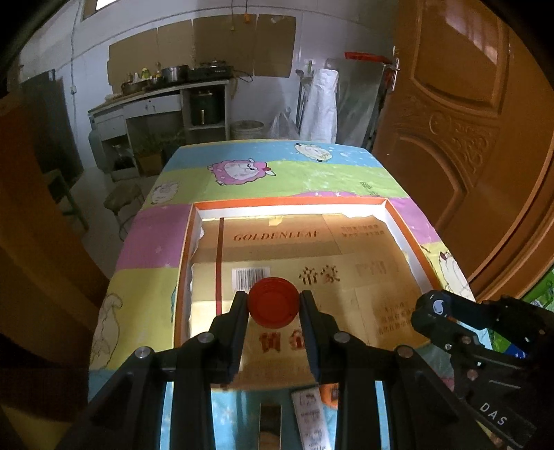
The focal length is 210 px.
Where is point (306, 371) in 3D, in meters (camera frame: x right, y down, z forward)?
(0.030, 0.120, 0.170)

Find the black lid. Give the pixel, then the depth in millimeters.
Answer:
(437, 306), 117 millimeters

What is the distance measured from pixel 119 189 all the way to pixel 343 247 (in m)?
1.266

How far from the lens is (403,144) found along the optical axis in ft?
2.364

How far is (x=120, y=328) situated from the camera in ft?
0.571

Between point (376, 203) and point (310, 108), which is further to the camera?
point (310, 108)

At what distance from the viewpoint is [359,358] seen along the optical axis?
2.47 inches

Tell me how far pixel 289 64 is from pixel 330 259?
1.995m

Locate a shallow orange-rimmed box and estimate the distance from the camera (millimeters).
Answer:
[183,263], 211 millimeters

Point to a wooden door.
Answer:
(450, 121)

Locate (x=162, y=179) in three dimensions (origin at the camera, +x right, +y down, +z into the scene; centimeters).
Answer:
(-22.9, -12.8, 37.8)

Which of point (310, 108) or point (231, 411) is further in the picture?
point (310, 108)

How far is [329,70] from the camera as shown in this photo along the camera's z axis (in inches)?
36.82

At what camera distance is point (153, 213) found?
30.2 cm

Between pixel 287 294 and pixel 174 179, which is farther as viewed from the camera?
pixel 174 179

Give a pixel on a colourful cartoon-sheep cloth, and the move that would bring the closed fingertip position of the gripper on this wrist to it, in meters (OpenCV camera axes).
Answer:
(277,166), offset (0.005, -0.190, 0.287)

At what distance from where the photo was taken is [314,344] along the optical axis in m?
0.077

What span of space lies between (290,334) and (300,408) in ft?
0.248

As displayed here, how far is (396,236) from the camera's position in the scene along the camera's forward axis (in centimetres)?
28.6

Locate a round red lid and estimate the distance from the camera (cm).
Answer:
(273, 302), 11.6 cm

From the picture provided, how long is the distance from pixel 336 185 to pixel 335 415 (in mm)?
369

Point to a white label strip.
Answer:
(310, 415)

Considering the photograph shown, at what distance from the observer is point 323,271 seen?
0.240 m
